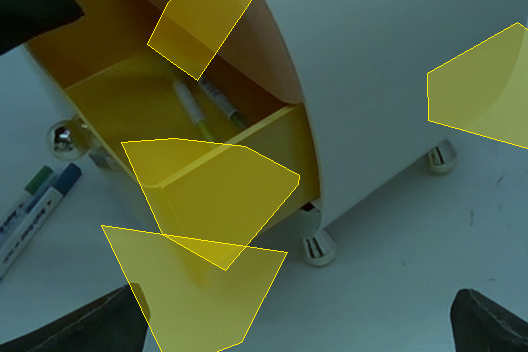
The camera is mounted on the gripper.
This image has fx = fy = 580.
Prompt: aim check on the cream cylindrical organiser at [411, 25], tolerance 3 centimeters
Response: No.

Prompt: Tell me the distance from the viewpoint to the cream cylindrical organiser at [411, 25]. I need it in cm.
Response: 28.3 centimeters.

